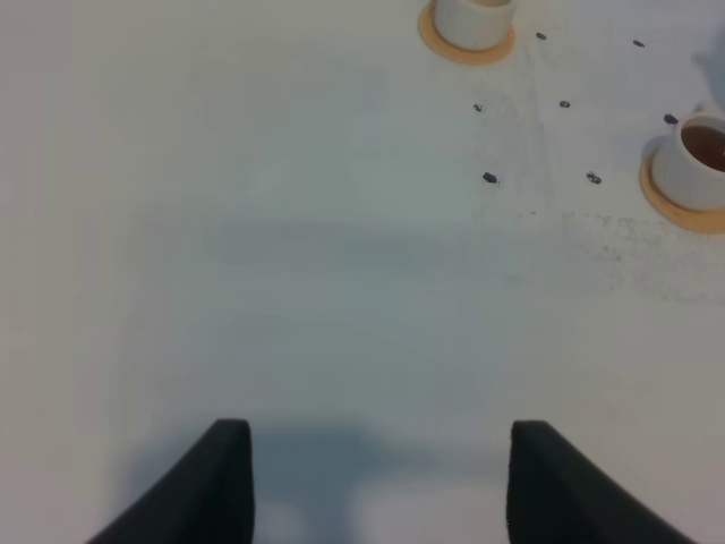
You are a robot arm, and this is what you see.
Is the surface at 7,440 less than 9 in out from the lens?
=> No
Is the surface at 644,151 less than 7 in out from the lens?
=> No
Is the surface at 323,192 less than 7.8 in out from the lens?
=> No
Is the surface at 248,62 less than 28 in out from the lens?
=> Yes
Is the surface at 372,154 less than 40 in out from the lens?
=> Yes
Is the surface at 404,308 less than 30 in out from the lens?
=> Yes
